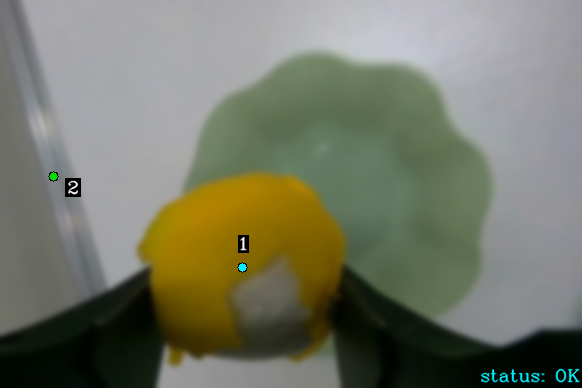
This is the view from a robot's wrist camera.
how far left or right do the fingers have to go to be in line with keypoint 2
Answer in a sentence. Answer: My estimate is 24.3 centimetres to the left.
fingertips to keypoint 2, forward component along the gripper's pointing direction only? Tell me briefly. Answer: 24.3 centimetres along the approach axis.
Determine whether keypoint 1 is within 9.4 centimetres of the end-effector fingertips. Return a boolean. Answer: true
